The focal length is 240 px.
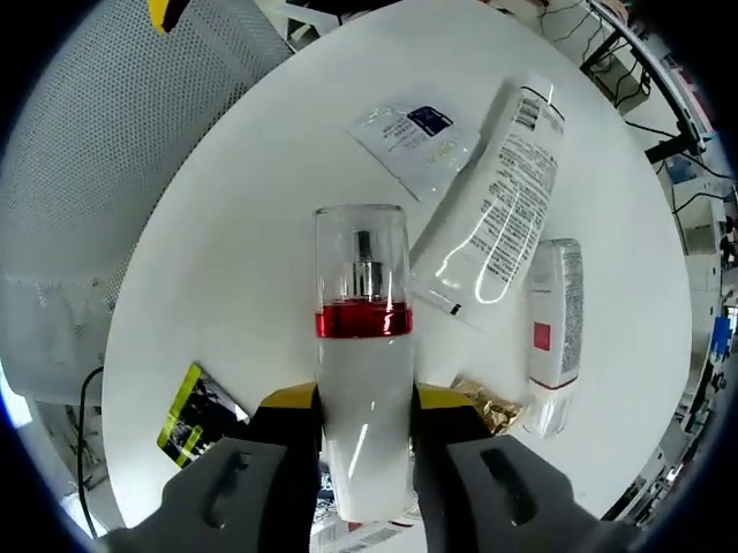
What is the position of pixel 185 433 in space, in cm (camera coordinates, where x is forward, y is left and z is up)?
(11.9, 13.8, -12.0)

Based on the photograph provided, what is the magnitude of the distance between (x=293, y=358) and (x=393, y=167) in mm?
118

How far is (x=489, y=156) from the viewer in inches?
4.18

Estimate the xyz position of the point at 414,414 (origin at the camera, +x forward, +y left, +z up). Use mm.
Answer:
(85, -20, -55)

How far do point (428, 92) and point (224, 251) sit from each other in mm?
165

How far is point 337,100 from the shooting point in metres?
0.125

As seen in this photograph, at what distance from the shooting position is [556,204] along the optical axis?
4.90 inches

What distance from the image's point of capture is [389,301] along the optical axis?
0.298ft

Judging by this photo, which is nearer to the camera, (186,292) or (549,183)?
(549,183)

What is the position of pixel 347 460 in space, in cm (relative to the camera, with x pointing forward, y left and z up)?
(8.5, 0.8, -8.0)

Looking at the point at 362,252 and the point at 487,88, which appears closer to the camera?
the point at 362,252

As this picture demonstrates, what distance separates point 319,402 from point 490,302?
0.095 metres

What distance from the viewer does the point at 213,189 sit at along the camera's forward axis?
124 millimetres

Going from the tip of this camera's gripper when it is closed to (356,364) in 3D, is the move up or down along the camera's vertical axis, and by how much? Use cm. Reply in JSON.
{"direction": "up", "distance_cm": 2.3}

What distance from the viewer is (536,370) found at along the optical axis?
111 mm

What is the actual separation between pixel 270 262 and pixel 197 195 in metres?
0.073

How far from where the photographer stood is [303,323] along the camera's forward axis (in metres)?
0.124

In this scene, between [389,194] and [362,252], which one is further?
[389,194]

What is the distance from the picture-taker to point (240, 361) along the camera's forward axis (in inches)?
4.87

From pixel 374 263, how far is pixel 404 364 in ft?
0.136

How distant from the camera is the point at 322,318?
9.1 cm

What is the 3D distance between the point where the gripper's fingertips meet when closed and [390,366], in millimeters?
45

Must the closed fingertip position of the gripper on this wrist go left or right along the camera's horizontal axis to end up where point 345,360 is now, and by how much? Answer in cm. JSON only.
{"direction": "left", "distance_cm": 1.9}

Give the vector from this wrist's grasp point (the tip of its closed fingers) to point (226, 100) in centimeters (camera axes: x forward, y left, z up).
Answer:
(0.1, 11.9, 19.2)

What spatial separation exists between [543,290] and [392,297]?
0.290 feet
